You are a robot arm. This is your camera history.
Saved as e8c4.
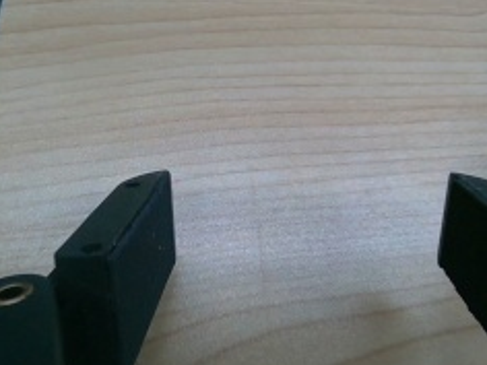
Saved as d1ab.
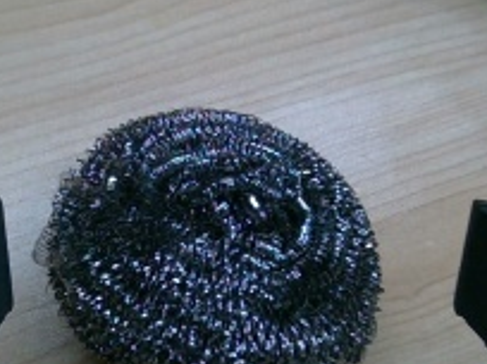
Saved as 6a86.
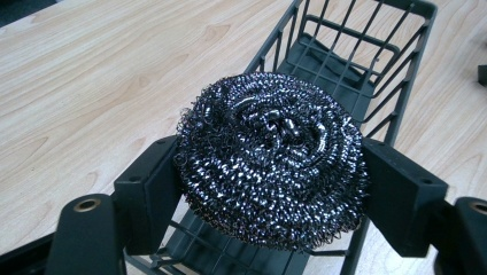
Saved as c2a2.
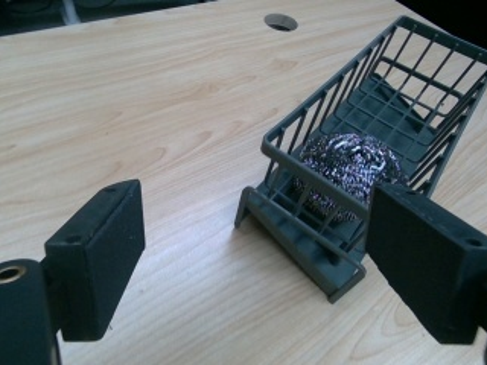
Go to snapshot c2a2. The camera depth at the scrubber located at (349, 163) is 215 millimeters.
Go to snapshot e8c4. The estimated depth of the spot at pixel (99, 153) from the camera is 130 millimeters.
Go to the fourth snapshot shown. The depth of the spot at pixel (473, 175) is 350 millimeters.
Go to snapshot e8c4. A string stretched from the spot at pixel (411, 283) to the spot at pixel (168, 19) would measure 119 millimeters.
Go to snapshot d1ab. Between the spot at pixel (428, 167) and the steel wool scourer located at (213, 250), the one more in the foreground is the steel wool scourer located at (213, 250).
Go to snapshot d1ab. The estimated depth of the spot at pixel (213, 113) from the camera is 118 millimeters.
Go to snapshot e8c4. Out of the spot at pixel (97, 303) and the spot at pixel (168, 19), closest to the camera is the spot at pixel (97, 303).
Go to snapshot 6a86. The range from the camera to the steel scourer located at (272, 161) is 80 millimeters.
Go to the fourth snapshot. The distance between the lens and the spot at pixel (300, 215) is 238 millimeters.
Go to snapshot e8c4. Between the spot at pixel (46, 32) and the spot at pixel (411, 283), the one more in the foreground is the spot at pixel (411, 283).
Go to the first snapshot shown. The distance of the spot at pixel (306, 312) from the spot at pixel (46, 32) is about 123 millimeters.
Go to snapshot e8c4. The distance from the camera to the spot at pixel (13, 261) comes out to 113 millimeters.
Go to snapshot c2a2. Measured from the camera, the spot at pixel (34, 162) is 272 millimeters away.
